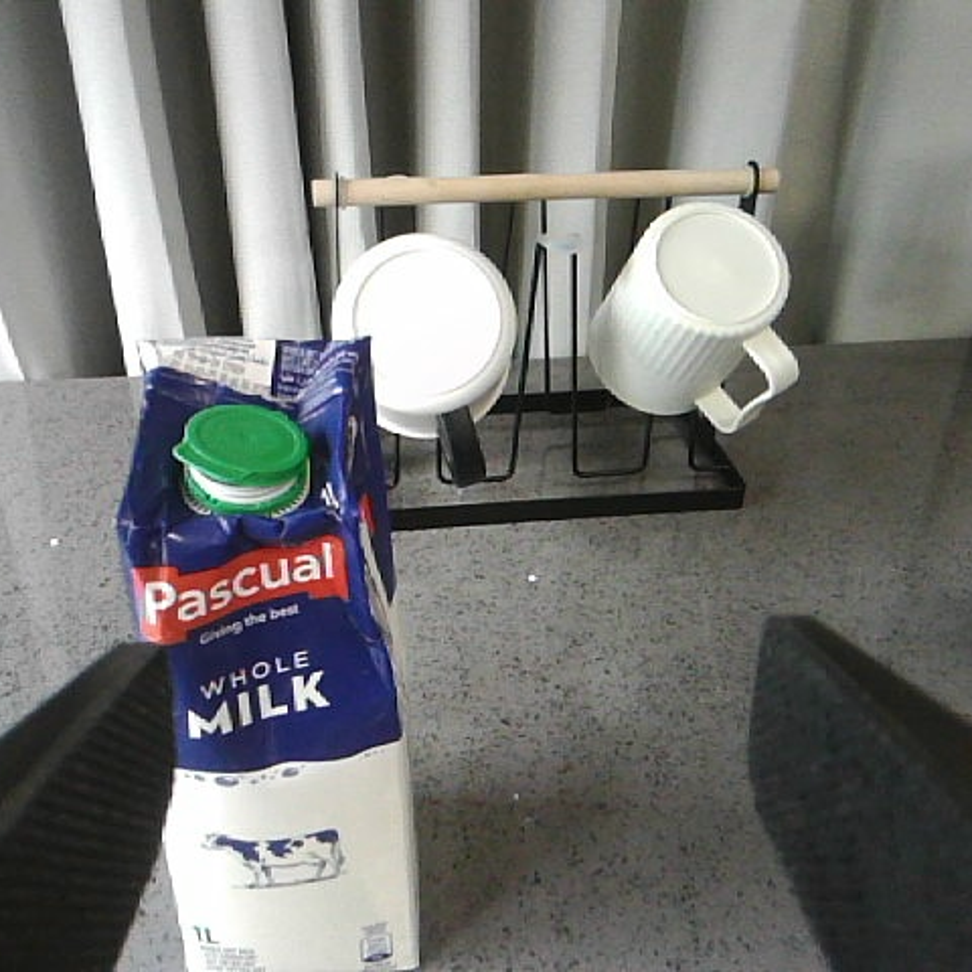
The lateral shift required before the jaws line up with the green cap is 56 mm left.
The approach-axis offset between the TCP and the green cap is 131 mm.
